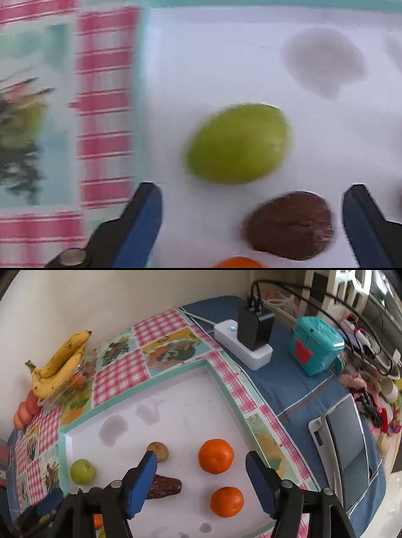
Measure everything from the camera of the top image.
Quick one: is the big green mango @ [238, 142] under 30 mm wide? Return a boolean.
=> false
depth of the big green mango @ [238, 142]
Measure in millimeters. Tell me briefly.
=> It's about 155 mm away.
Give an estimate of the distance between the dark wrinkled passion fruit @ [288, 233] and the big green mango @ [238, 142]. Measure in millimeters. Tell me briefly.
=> About 49 mm, straight-line.
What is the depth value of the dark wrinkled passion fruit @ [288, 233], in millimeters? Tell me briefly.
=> Roughly 152 mm.
